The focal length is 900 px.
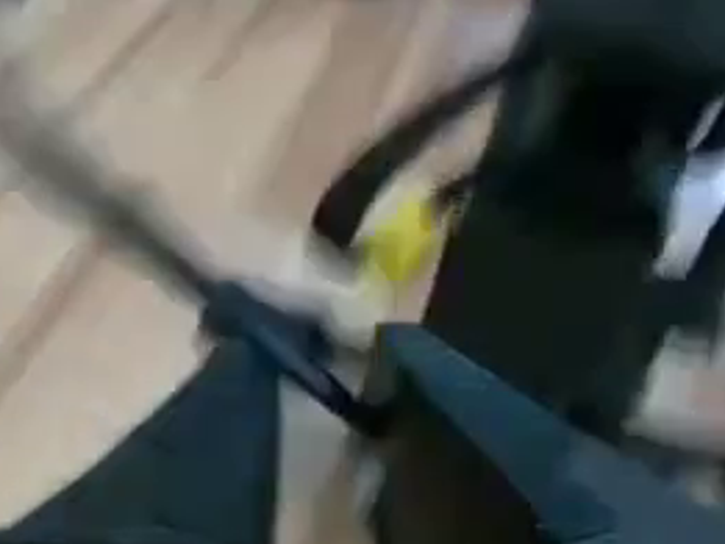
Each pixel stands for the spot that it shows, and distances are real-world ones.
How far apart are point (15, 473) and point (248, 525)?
0.230 meters

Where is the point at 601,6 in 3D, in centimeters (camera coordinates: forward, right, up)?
(19.8, 5.1, 5.7)

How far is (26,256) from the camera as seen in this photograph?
1.081 ft

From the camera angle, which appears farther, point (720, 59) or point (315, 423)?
point (315, 423)

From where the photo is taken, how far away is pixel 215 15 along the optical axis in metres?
0.457

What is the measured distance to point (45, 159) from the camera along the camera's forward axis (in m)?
0.366

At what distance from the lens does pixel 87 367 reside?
0.302m

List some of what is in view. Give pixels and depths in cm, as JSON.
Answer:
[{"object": "thin black strip", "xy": [51, 176], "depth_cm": 36.0}]

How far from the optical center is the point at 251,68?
0.432 metres

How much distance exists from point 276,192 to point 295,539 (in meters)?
0.152

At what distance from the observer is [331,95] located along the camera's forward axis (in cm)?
42.6

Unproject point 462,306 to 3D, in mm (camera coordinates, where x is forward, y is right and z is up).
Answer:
(218, 23, -8)

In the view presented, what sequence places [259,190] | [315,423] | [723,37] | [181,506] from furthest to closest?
1. [259,190]
2. [315,423]
3. [723,37]
4. [181,506]

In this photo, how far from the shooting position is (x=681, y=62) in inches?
7.76

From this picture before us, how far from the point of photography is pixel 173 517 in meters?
0.060

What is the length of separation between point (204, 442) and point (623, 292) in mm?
154

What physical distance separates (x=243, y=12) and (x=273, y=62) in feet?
0.155

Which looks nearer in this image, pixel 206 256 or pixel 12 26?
pixel 206 256
